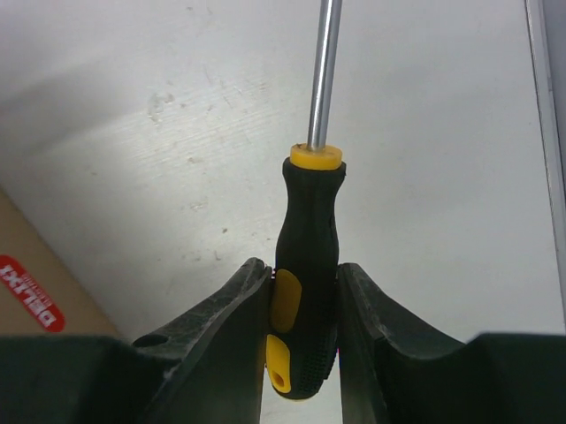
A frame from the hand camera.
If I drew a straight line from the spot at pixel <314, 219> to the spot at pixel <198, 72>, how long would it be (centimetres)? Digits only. 26.5
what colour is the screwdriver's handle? the handle is black and yellow.
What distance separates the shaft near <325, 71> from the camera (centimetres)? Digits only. 11.5
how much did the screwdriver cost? can't tell from the photo
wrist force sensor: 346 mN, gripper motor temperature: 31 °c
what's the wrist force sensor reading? the wrist force sensor reads 346 mN.
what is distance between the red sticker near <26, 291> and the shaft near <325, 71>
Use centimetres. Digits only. 31.8
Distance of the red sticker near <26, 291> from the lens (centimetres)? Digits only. 32.1
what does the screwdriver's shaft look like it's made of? shiny metal
